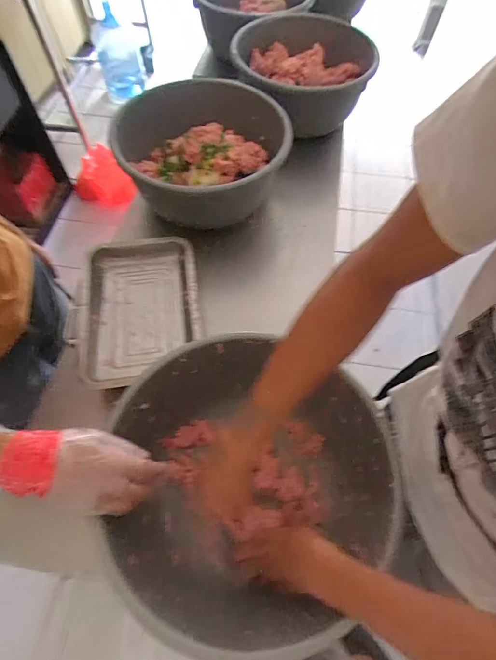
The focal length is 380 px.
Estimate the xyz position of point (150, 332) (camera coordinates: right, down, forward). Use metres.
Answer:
(-0.181, 0.005, 0.700)

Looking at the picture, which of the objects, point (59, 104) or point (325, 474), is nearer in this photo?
point (325, 474)

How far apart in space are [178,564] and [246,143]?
2.709 ft

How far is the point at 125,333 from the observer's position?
0.692 m

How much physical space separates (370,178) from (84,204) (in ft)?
5.125

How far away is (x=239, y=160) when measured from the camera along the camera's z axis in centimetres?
82.4

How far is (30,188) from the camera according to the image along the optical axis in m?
1.721

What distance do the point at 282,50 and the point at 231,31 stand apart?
6.89 inches

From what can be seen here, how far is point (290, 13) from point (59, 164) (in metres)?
1.318

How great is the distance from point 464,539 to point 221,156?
791 mm

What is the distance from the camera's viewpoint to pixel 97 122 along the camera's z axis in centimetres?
220.5

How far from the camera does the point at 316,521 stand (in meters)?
0.556

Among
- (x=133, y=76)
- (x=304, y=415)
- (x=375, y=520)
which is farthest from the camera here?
(x=133, y=76)

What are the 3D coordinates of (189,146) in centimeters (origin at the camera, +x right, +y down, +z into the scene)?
(-12.9, -40.3, 82.4)

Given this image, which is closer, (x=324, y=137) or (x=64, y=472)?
(x=64, y=472)

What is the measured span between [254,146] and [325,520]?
771 millimetres

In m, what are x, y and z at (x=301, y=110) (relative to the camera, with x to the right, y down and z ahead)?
(0.123, -0.510, 0.869)

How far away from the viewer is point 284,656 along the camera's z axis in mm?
377

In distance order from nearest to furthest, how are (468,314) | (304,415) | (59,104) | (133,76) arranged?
(468,314)
(304,415)
(59,104)
(133,76)

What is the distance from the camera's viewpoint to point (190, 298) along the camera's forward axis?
27.25 inches

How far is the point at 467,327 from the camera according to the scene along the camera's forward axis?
34.2 cm

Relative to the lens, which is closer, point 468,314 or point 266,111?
point 468,314

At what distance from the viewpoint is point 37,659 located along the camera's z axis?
109.8 centimetres
